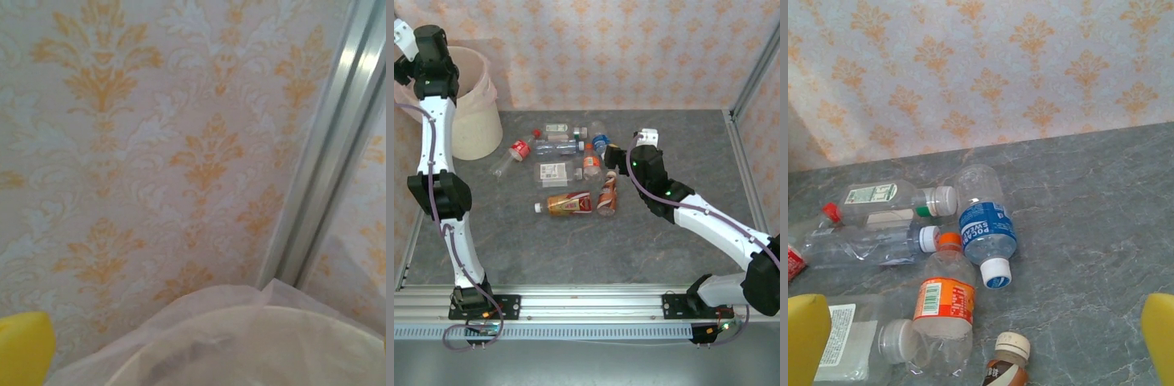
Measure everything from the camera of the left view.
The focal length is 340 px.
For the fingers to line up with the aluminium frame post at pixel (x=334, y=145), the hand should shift 9 cm to the right.
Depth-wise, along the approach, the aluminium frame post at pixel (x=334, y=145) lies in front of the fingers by 19 cm.
